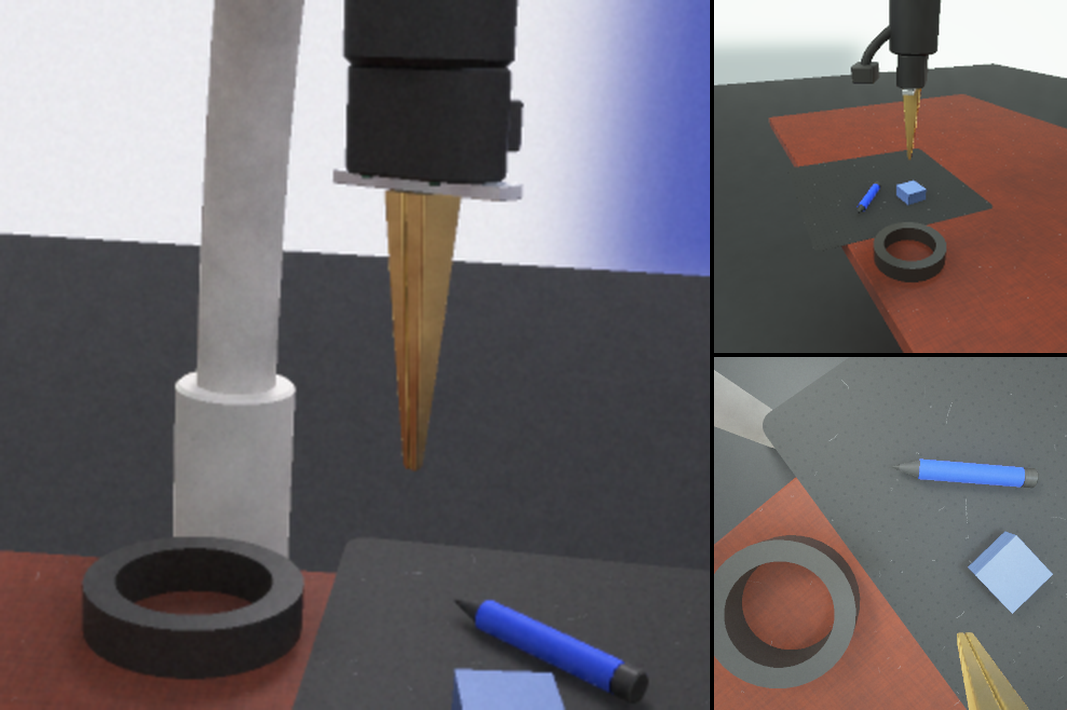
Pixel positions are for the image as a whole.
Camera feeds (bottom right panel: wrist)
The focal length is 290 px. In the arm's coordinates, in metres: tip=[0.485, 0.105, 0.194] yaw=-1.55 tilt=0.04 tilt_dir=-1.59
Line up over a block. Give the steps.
Block: pixel (1010, 571)
Where the gripper would land: (933, 571)
Offset right in the picture ~ 0.054 m
Offset up in the picture ~ 0.005 m
Picture right, in the arm's axes = (cos(yaw), sin(yaw)) = (cos(-1.55), sin(-1.55)) = (0.021, -1.000)
Picture up, in the arm's axes = (-sin(yaw), cos(yaw)) = (1.000, 0.021)
Move = offset right * picture right + offset up * picture up = 0.054 * (0.021, -1.000) + 0.005 * (1.000, 0.021) = (0.006, -0.054) m
Target = tip + move = (0.485, 0.105) + (0.006, -0.054) = (0.491, 0.051) m
Length of the move = sqrt(0.006**2 + (-0.054)**2) = 0.054 m
Lined up already (within 0.02 m)? 0.054 >= 0.02, so no
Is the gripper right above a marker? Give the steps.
Marker: pixel (971, 472)
Where the gripper would land: (933, 571)
Offset right in the picture ~ 0.028 m
Offset up in the picture ~ 0.077 m
Picture right, in the arm's axes = (cos(yaw), sin(yaw)) = (cos(-1.55), sin(-1.55)) = (0.021, -1.000)
Picture up, in the arm's axes = (-sin(yaw), cos(yaw)) = (1.000, 0.021)
Move = offset right * picture right + offset up * picture up = 0.028 * (0.021, -1.000) + 0.077 * (1.000, 0.021) = (0.078, -0.026) m
Target = tip + move = (0.485, 0.105) + (0.078, -0.026) = (0.563, 0.079) m
Length of the move = sqrt(0.078**2 + (-0.026)**2) = 0.082 m
Lined up (within 0.02 m)? 0.082 >= 0.02, so no
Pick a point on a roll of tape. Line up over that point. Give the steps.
Roll of tape: pixel (747, 646)
Where the gripper would land: (933, 571)
Offset right in the picture ~ -0.139 m
Offset up in the picture ~ -0.047 m
Picture right, in the arm's axes = (cos(yaw), sin(yaw)) = (cos(-1.55), sin(-1.55)) = (0.021, -1.000)
Picture up, in the arm's axes = (-sin(yaw), cos(yaw)) = (1.000, 0.021)
Move = offset right * picture right + offset up * picture up = -0.139 * (0.021, -1.000) + (-0.047) * (1.000, 0.021) = (-0.050, 0.138) m
Target = tip + move = (0.485, 0.105) + (-0.050, 0.138) = (0.435, 0.243) m
Length of the move = sqrt((-0.050)**2 + 0.138**2) = 0.147 m
Lined up already (within 0.02 m)? 0.147 >= 0.02, so no
